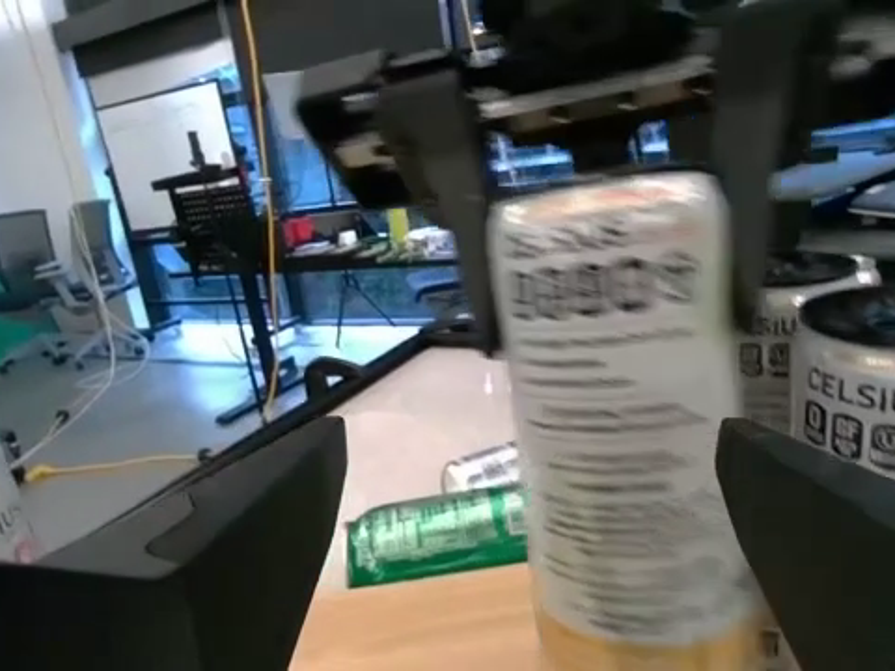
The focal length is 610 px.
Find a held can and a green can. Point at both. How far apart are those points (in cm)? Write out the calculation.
Held can: at (621, 399), depth ≈ 13.5 cm
Green can: at (437, 532), depth ≈ 32.4 cm
Offset across the image ≈ 10.2 cm
Depth offset = 32.4 - 13.5 = 18.9 cm
Distance = √(offset across the image² + depth offset²) = √(10.2² + 18.9²) = 21.5 cm
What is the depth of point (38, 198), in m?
3.823
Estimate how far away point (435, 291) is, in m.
3.315
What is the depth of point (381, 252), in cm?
226.6
